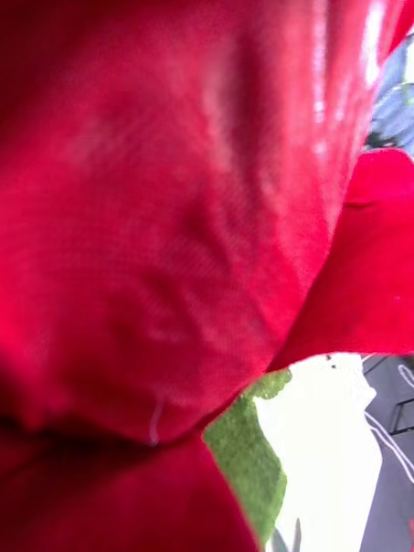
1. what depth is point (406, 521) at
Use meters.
2.191 m
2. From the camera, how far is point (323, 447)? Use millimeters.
724 mm
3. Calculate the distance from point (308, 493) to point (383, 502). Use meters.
2.026 m
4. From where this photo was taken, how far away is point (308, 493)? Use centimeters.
62.0 cm
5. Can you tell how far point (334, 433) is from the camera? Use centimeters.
78.0 cm
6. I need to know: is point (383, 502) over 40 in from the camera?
yes
